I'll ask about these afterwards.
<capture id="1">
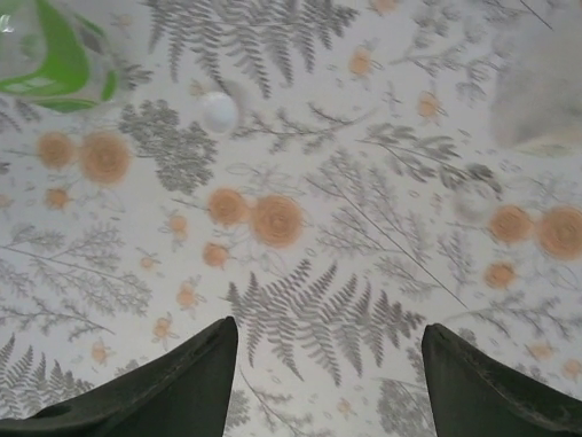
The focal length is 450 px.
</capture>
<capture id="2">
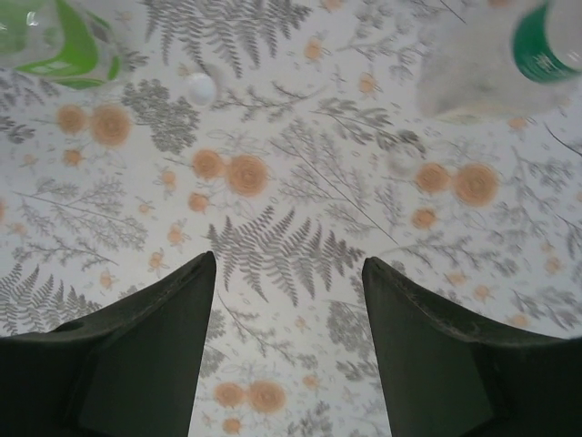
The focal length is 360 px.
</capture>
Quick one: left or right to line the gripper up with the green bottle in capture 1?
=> left
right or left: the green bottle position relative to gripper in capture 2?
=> left
